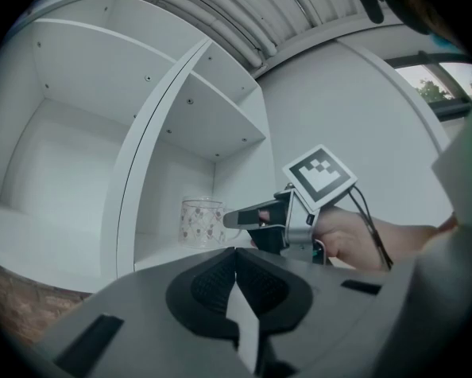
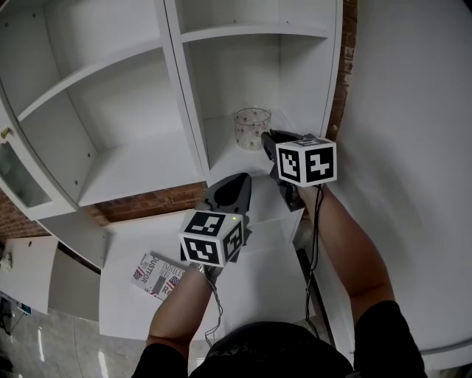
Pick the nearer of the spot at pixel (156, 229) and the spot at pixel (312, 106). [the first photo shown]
The spot at pixel (156, 229), by the look of it.

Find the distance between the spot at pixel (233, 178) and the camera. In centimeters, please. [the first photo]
Roughly 39.9 cm from the viewpoint.

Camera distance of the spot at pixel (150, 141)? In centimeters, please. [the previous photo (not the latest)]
That's 10.6 cm.

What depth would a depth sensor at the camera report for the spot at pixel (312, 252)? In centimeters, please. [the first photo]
The depth is 10.8 cm.

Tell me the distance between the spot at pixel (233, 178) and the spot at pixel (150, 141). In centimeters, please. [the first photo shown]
Estimated: 30.5 cm.

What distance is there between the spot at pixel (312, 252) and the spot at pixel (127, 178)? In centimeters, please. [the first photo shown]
Approximately 19.9 cm.

